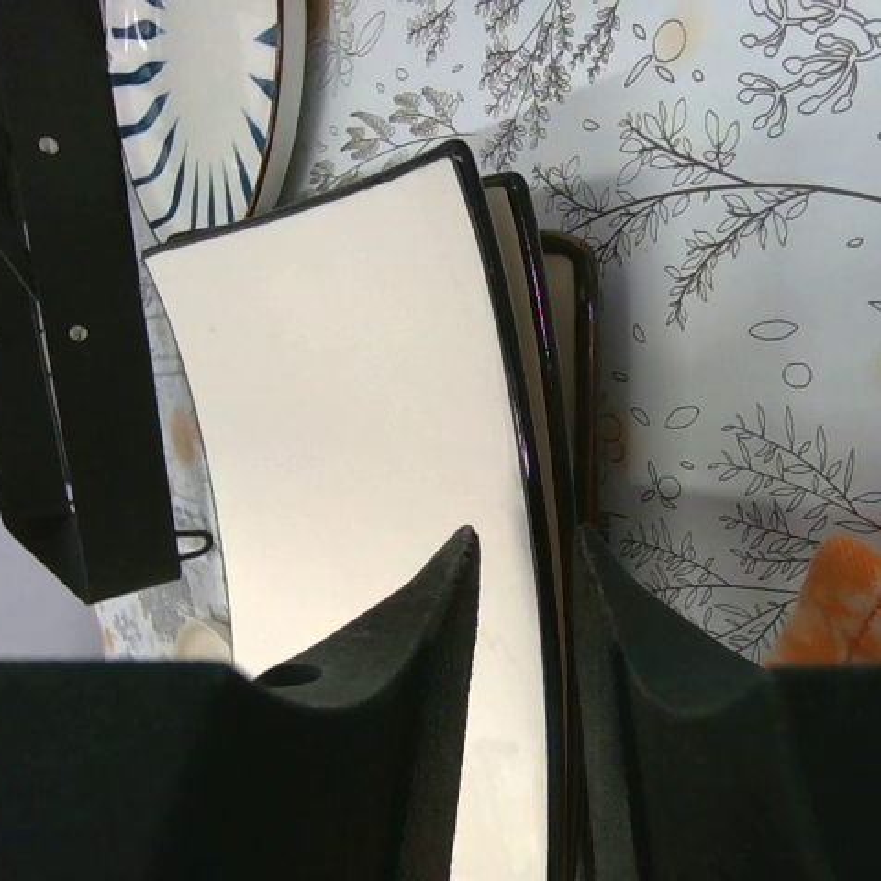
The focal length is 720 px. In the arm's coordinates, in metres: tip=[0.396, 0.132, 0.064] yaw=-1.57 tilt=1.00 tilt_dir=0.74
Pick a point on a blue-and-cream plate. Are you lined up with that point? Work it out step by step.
Blue-and-cream plate: pixel (206, 72)
Spot straight below the gripper: (543, 535)
Gap right in the picture: about -0.251 m
Gap up in the picture: about 0.150 m
Picture right, in the arm's axes = (cos(yaw), sin(yaw)) = (cos(-1.57), sin(-1.57)) = (0.001, -1.000)
Picture up, in the arm's axes = (-sin(yaw), cos(yaw)) = (1.000, 0.001)
Move = gap right * picture right + gap up * picture up = -0.251 * (0.001, -1.000) + 0.150 * (1.000, 0.001) = (0.150, 0.251) m
Target = tip + move = (0.396, 0.132) + (0.150, 0.251) = (0.546, 0.383) m
Distance to move = sqrt(0.150^2 + 0.251^2) = 0.292 m
Lined up (within 0.02 m)? 0.292 >= 0.02, so no
